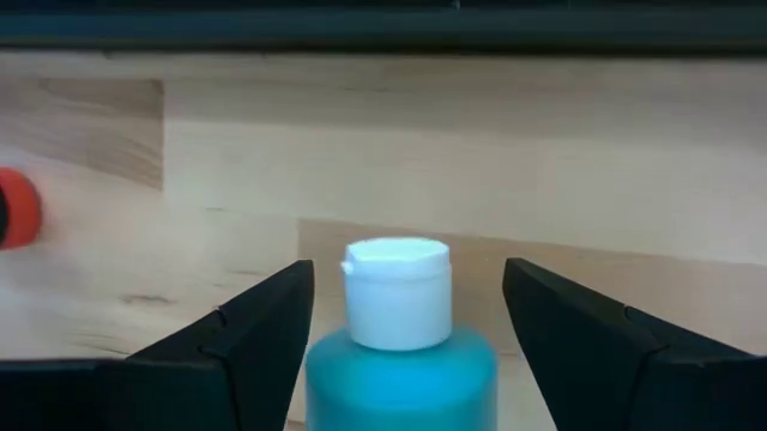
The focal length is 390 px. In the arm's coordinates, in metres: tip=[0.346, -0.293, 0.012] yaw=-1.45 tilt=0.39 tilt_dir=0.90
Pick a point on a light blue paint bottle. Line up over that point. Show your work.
Light blue paint bottle: pixel (399, 347)
Spot straight below the gripper: (418, 278)
Gap right in the picture ≈ -0.001 m
Gap up in the picture ≈ -0.013 m
Picture right, in the arm's axes = (cos(yaw), sin(yaw)) = (cos(-1.45), sin(-1.45)) = (0.121, -0.993)
Picture up, in the arm's axes = (-sin(yaw), cos(yaw)) = (0.993, 0.121)
Move = gap right · picture right + gap up · picture up = -0.001 · (0.121, -0.993) + (-0.013) · (0.993, 0.121) = (-0.013, -0.001) m
Target = tip + move = (0.346, -0.293) + (-0.013, -0.001) = (0.333, -0.294) m
Distance to move = √((-0.013)² + (-0.001)²) = 0.013 m
Lined up before moving (within 0.02 m)? 0.013 < 0.02, so yes
